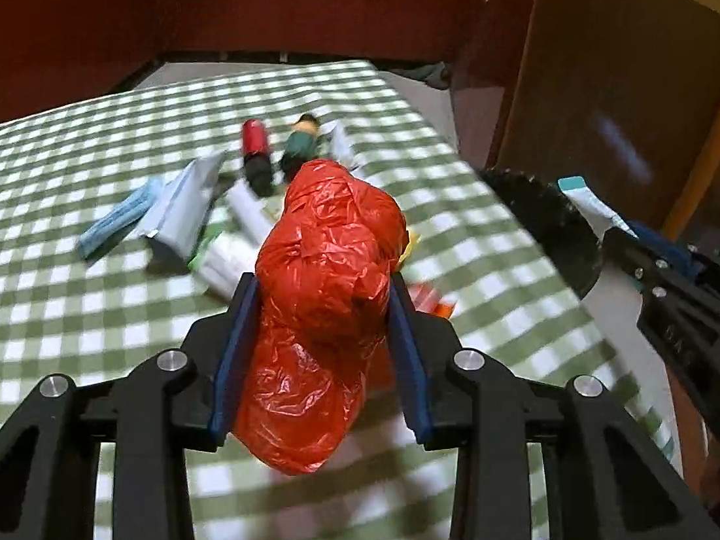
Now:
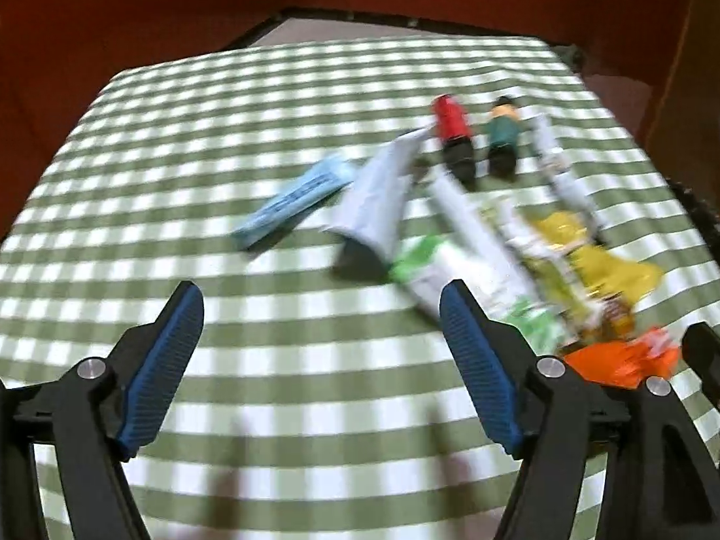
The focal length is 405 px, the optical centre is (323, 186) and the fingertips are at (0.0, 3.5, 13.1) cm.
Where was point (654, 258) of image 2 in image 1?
[445, 232]
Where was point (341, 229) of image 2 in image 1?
[146, 234]
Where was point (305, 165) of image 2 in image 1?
[134, 189]
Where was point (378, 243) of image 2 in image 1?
[177, 243]
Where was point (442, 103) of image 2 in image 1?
[247, 126]
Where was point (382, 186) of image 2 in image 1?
[179, 198]
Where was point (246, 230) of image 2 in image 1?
[82, 243]
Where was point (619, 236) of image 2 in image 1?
[410, 218]
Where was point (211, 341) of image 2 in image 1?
[60, 330]
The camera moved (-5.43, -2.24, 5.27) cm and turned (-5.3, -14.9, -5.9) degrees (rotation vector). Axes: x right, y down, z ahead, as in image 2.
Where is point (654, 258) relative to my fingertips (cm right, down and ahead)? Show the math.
Match in image 1: (445, 232)
Lens distortion: too large to triangulate
Depth ≈ 17.4 cm
Right of the camera ≈ 19.4 cm
Down from the camera ≈ 4.2 cm
Offset = (right, down, depth) - fingertips = (19.4, 4.2, 17.4) - (0.0, 3.5, 13.1) = (19.4, 0.7, 4.3) cm
Between the fingers? no
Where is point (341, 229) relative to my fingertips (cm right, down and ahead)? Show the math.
Match in image 1: (146, 234)
Lens distortion: too large to triangulate
Depth ≈ 18.6 cm
Right of the camera = (x - centre x) · depth / focal length = (341 - 323) · 18.6 / 405 = 0.8 cm
Down from the camera = (y - centre y) · depth / focal length = (229 - 186) · 18.6 / 405 = 2.0 cm
Offset = (right, down, depth) - fingertips = (0.8, 2.0, 18.6) - (0.0, 3.5, 13.1) = (0.8, -1.5, 5.5) cm
Between the fingers? no
